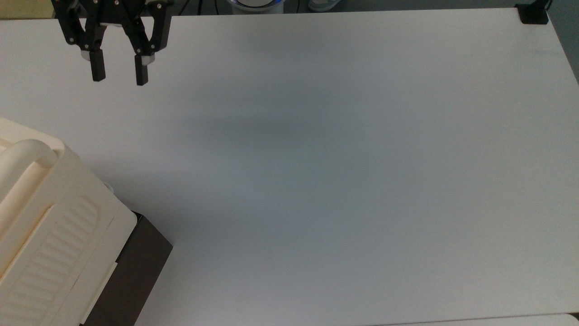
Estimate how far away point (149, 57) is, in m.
0.510
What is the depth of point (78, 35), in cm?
49.7
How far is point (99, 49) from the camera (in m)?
0.514
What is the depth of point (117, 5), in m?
0.466
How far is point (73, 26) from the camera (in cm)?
49.1
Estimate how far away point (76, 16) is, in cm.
49.9
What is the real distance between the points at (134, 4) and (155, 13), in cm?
2.7
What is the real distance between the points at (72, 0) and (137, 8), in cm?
8.0
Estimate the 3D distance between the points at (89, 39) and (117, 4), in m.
0.062
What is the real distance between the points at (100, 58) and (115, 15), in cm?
6.7
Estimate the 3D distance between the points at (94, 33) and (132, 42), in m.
0.047
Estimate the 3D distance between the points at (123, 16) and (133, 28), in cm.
1.6
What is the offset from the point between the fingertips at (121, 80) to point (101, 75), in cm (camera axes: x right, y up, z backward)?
-2.6, 0.6, 0.1
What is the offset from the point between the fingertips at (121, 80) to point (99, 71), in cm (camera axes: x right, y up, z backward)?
-2.6, 1.0, 0.6
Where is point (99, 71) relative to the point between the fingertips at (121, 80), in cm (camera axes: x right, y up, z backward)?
-2.6, 1.0, 0.6
